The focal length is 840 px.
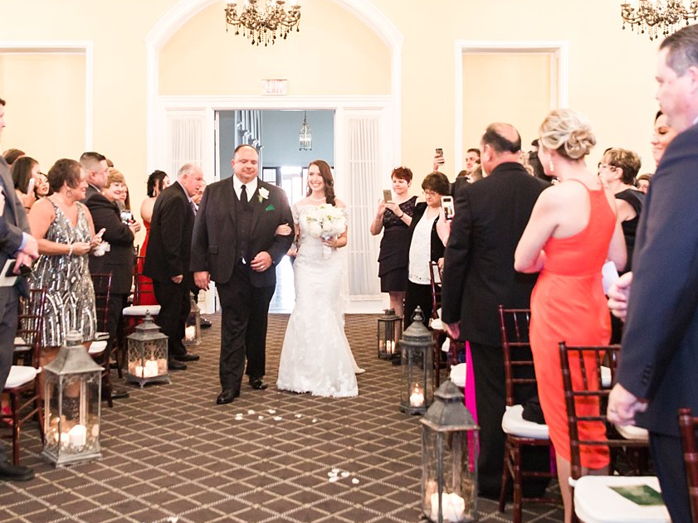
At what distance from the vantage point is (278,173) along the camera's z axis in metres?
20.8

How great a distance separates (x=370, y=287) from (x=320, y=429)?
607 centimetres

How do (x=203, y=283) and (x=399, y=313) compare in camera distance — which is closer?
(x=203, y=283)

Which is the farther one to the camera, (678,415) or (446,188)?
(446,188)

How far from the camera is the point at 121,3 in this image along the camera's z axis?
33.2ft

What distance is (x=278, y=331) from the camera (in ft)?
31.2

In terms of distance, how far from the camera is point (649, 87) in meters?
10.5

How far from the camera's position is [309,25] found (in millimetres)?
11388

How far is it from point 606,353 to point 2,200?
2.72m

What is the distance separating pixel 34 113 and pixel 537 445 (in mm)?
9072

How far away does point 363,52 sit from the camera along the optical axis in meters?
11.4

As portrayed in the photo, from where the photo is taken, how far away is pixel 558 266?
3552mm

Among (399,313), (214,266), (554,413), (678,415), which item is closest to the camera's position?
(678,415)

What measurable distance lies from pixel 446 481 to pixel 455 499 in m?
0.08

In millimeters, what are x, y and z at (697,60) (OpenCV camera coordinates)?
(967, -564, 2374)

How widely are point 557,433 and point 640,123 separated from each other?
8020 millimetres

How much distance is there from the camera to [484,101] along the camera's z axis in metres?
11.7

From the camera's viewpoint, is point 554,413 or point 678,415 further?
point 554,413

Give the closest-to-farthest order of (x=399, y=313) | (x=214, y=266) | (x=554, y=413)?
(x=554, y=413) < (x=214, y=266) < (x=399, y=313)

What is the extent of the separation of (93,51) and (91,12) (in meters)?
0.49

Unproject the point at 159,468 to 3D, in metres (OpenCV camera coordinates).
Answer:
(-1.05, 1.15, 4.65)

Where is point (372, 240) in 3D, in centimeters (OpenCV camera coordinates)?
(31, -29, 1154)

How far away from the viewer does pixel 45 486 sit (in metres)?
4.34
